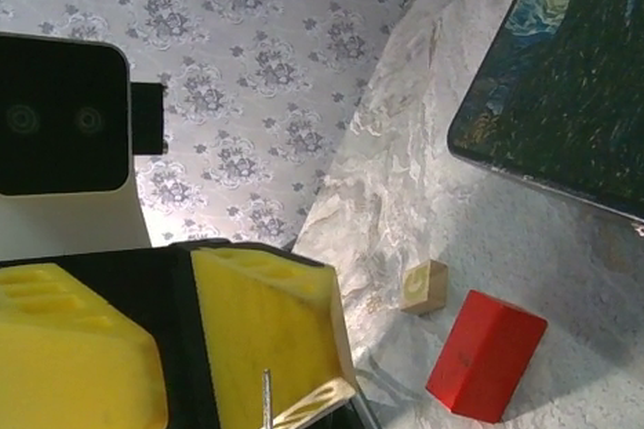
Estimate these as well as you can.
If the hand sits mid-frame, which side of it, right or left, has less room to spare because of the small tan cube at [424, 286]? Right
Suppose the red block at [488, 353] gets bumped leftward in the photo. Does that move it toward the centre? Yes
